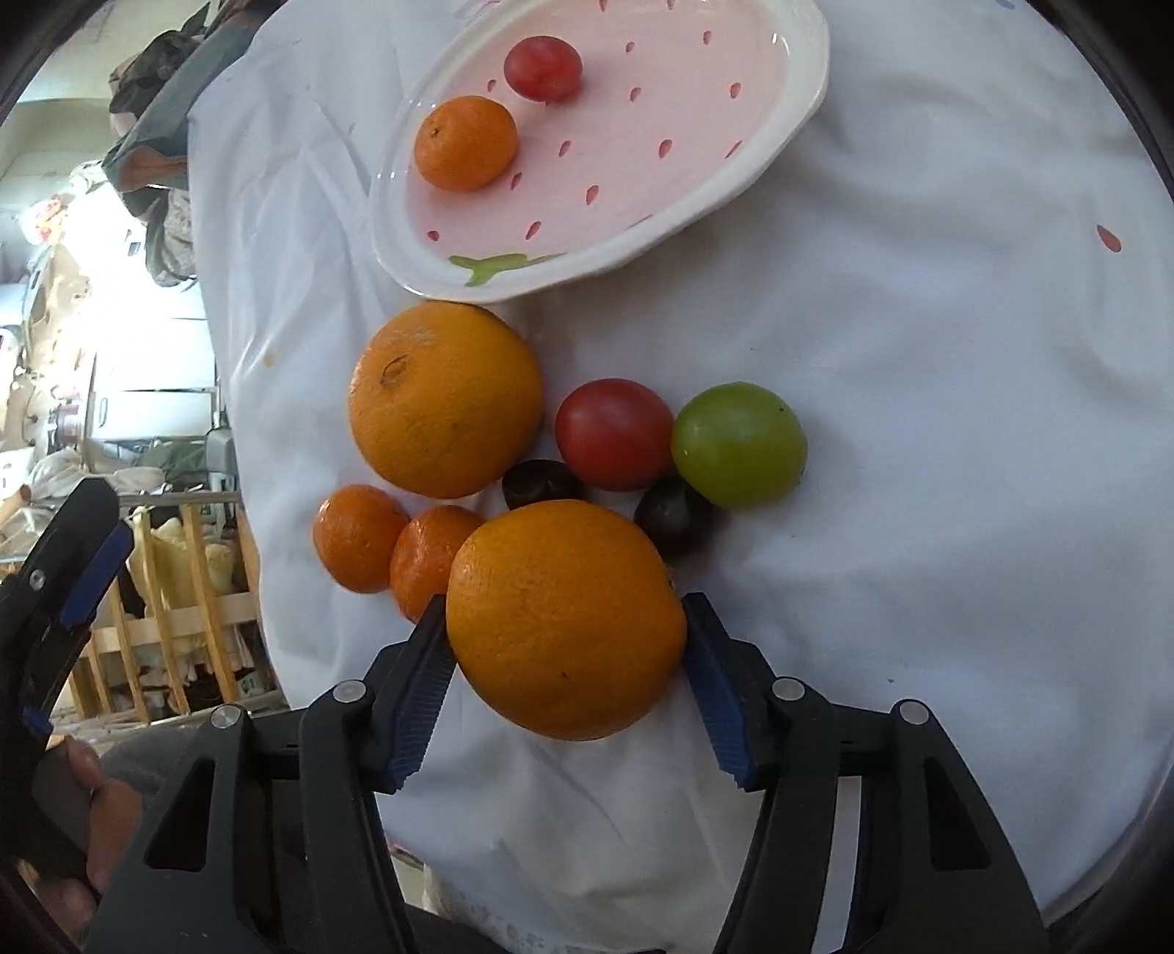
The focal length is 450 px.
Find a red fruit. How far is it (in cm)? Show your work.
Pixel: (613, 434)
Edge pixels: (613, 379), (613, 492)
Apparent size = 492 - 379 = 113 px
Physical size ≈ 2.9 cm
Depth = focal length · physical size / apparent size = 450 · 2.9 / 113 = 11.5 cm
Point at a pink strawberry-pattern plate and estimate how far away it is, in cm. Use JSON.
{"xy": [771, 124], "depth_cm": 7.8}
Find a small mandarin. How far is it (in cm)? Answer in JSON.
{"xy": [465, 144], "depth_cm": 13.2}
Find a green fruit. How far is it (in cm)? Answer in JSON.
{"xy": [737, 444], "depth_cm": 9.3}
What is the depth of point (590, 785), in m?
0.121
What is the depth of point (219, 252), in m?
0.284
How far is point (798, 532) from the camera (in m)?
0.099
